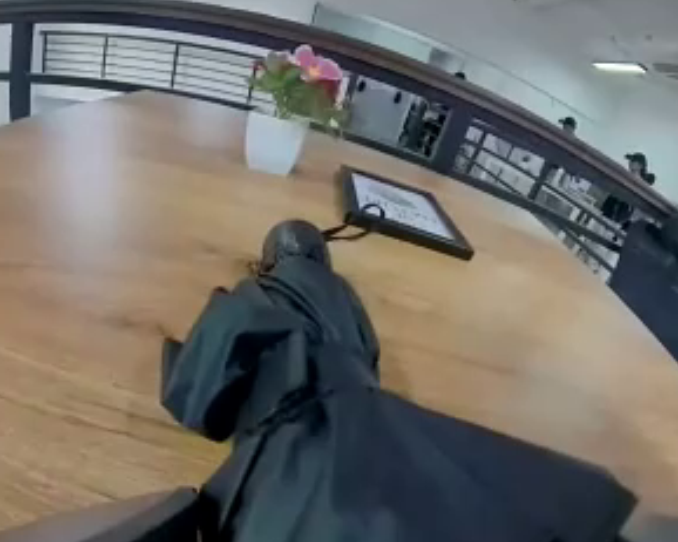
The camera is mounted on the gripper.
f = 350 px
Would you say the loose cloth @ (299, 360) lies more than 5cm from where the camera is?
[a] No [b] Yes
[b]
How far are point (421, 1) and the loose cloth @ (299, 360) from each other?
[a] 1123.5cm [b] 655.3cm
[b]
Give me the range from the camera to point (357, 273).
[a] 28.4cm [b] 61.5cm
[a]
